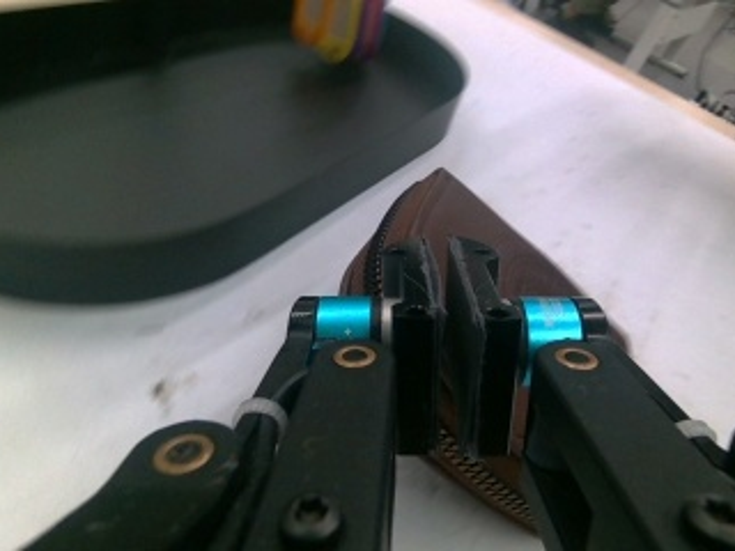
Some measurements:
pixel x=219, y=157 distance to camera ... 9.2 in
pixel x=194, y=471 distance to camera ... 2.2 in
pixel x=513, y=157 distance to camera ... 11.9 in
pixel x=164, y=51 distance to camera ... 10.9 in
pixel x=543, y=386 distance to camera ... 2.8 in
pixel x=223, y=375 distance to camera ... 6.3 in
